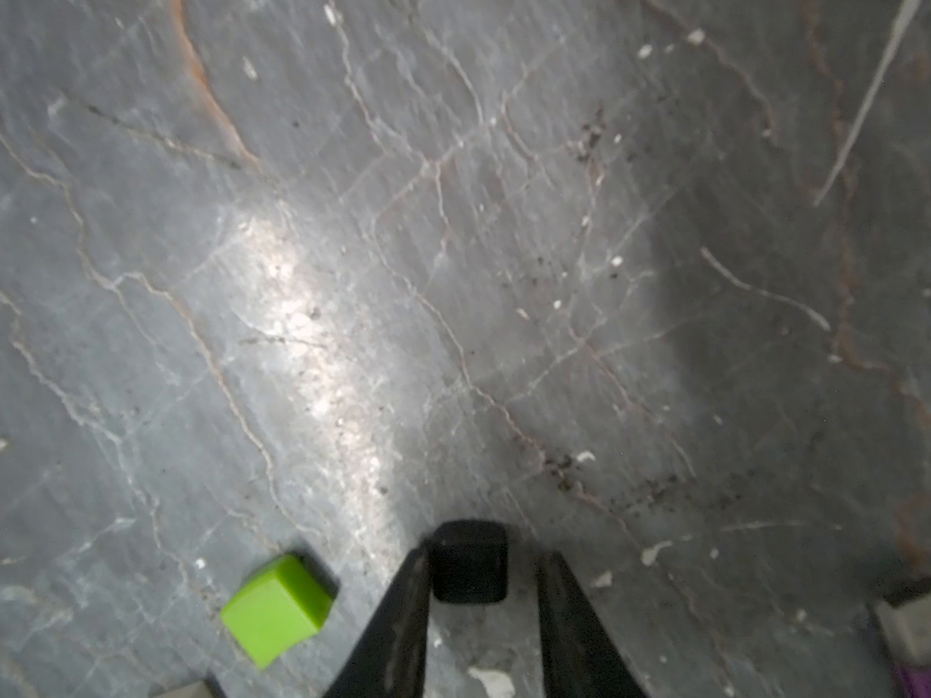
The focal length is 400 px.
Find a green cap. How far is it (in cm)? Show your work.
Pixel: (277, 612)
Endpoints: (252, 578), (301, 640)
Apparent size = sqrt((301 - 252)**2 + (640 - 578)**2) = 79 px
Real size ~ 1.8 cm
Depth = focal length * real size / apparent size = 400 * 1.8 / 79 = 9.1 cm
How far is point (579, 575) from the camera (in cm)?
9.6
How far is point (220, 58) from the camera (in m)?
0.079
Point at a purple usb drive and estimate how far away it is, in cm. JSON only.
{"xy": [924, 617], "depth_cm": 9.1}
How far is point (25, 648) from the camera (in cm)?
10.4
